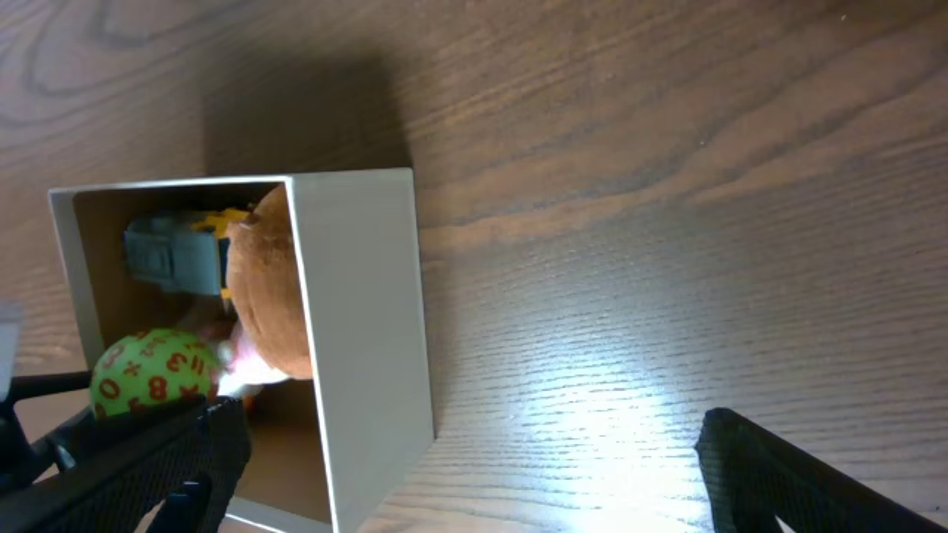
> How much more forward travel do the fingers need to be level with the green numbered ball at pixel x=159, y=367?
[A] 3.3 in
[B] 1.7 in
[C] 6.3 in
C
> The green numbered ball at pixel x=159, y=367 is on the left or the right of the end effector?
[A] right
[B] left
B
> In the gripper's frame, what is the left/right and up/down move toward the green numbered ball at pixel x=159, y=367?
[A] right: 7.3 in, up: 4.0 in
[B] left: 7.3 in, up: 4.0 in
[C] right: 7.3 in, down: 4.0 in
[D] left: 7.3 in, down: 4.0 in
D
